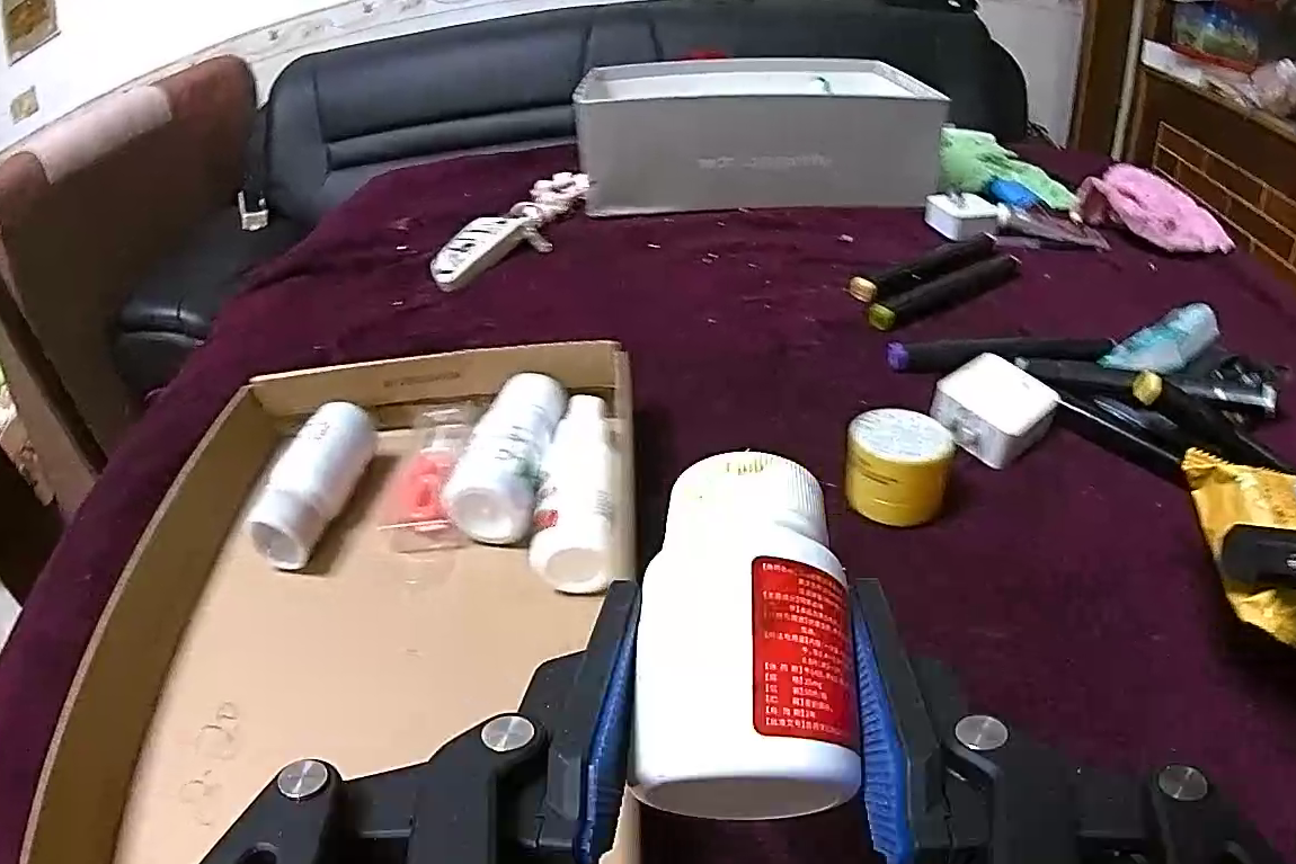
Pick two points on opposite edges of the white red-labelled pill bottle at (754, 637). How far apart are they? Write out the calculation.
Real size ≈ 3.2 cm
Edge pixels: (640, 629), (851, 644)
Size in the image = √((851 - 640)² + (644 - 629)²) = 212 px
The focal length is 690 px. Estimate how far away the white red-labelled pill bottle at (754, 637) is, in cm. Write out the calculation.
Distance from the camera = focal length · real size / size in the image = 690 · 3.2 / 212 = 10.4 cm
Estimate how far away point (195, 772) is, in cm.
16.5
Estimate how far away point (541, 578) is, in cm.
24.9
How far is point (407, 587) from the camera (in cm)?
24.1
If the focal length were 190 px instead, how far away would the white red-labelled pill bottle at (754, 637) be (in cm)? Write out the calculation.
Distance from the camera = focal length · real size / size in the image = 190 · 3.2 / 212 = 2.9 cm
